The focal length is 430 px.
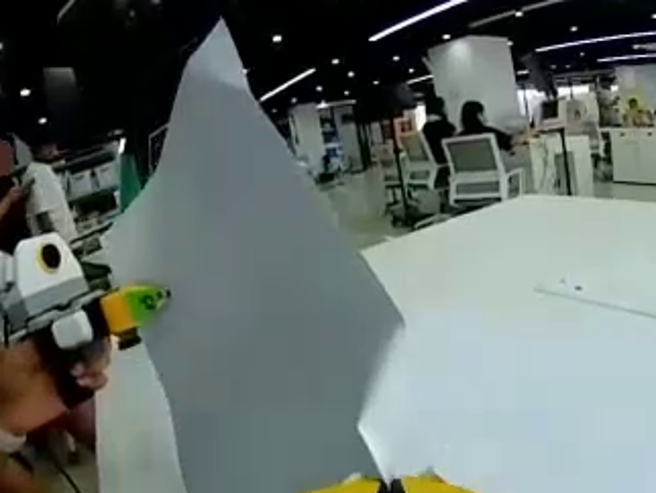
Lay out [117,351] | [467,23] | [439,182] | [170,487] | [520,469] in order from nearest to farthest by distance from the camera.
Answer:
1. [520,469]
2. [170,487]
3. [117,351]
4. [439,182]
5. [467,23]

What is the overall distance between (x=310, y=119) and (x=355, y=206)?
120.0 centimetres

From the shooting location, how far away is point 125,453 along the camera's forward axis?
37.1cm

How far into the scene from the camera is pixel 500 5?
175.43 inches

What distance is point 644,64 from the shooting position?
4161 millimetres

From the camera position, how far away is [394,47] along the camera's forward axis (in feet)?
16.16

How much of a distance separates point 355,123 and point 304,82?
0.81 m

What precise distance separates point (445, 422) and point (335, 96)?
502.5cm

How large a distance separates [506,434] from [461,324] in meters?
0.21

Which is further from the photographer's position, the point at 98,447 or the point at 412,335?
the point at 412,335

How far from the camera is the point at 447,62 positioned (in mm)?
4909

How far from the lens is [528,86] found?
468.7 cm

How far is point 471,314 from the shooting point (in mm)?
513

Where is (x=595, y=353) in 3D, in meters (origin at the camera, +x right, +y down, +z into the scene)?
(0.264, 0.103, 0.354)

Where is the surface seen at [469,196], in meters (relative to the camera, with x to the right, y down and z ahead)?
(0.996, -0.368, 2.905)

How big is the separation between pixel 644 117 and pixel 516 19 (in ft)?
6.87

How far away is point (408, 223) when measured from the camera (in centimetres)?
443.4

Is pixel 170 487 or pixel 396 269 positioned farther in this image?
pixel 396 269

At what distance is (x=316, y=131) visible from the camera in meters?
5.00

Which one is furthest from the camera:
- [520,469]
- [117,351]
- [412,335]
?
[117,351]

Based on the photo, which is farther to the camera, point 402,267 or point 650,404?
point 402,267

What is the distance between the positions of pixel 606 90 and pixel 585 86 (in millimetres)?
281

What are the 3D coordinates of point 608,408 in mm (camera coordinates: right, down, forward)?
(227, 130, 275)
